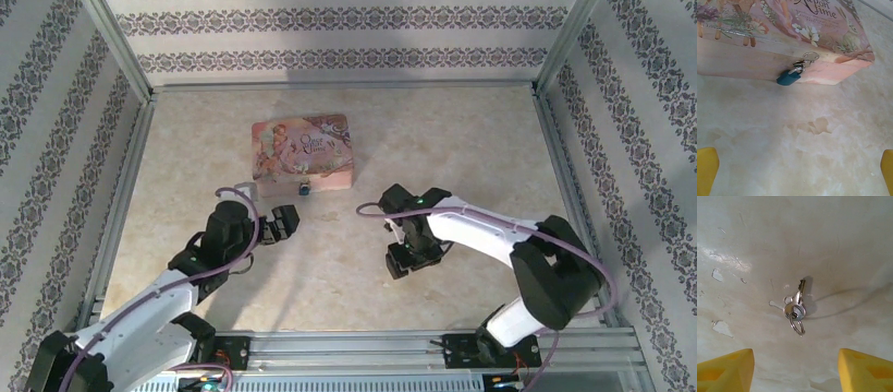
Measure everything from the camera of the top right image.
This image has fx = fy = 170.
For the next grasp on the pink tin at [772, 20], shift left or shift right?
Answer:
left
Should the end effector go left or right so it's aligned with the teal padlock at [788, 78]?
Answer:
left
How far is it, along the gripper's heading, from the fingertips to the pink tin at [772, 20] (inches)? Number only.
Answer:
5
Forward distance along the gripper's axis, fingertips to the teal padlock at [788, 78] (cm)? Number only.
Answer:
14
